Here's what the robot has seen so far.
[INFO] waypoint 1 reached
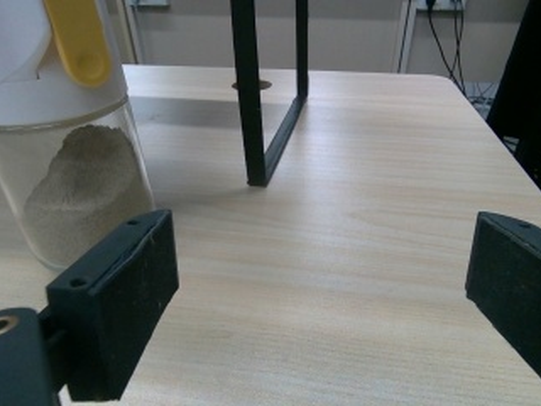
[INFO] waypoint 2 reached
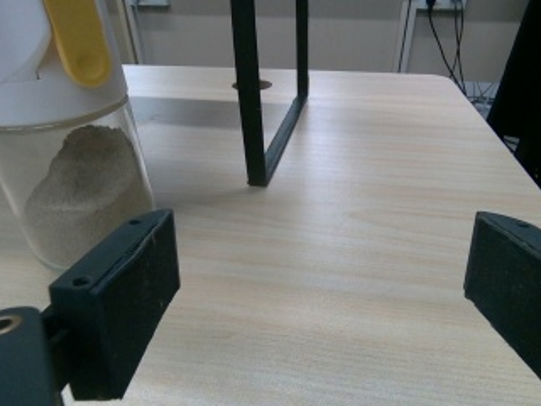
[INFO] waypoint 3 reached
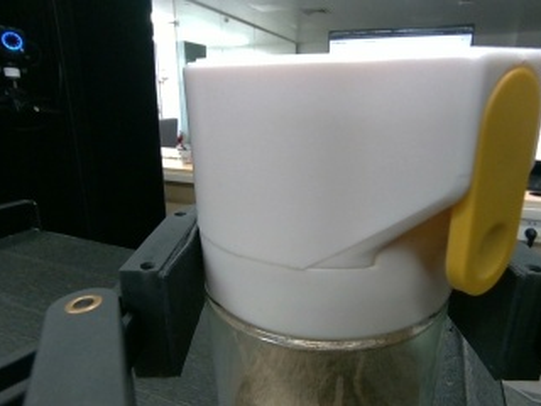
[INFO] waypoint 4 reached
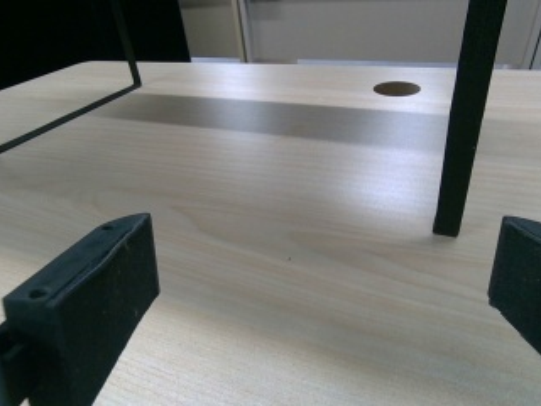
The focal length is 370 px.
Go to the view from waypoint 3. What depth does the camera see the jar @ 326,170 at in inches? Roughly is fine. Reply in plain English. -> The jar @ 326,170 sits about 2 inches away.
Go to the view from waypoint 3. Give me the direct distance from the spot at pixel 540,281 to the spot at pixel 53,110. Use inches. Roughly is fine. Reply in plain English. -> That's roughly 61 inches.
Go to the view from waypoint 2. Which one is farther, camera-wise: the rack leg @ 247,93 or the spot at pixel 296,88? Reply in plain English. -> That would be the spot at pixel 296,88.
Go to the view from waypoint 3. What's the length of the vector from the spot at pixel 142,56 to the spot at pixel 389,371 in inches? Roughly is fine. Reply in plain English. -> It's about 54 inches.
